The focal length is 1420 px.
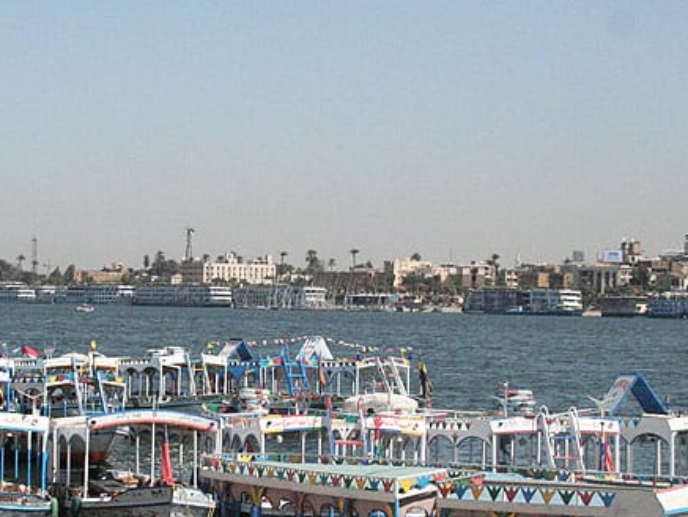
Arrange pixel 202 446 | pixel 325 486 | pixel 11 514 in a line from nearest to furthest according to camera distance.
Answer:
pixel 325 486 → pixel 11 514 → pixel 202 446

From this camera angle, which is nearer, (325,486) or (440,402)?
(325,486)

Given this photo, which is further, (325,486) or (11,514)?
(11,514)

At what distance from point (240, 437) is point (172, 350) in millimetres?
29553

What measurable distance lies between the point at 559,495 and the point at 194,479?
1695 centimetres

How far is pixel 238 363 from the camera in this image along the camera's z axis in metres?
59.8

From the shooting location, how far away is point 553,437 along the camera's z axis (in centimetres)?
3575

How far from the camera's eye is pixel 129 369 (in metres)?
57.9

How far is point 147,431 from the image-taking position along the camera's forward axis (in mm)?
55860

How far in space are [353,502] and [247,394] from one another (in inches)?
972

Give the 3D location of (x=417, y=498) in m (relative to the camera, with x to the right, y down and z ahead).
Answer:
(1.17, 3.81, 22.49)

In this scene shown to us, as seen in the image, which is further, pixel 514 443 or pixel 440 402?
pixel 440 402

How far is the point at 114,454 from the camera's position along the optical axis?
167 ft

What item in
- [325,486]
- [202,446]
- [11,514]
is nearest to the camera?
[325,486]

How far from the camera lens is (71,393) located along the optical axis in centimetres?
5459

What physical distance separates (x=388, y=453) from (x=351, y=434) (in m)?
2.21

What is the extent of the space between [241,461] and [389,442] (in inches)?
370

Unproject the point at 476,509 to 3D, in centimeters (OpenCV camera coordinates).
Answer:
(199, 379, 2142)

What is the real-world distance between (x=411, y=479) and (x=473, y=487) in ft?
4.41

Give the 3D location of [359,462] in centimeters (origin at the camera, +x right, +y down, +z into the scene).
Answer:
(31, 402, 2794)

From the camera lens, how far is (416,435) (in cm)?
3472

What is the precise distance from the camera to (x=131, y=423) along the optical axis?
34.3m

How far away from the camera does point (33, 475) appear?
4193cm
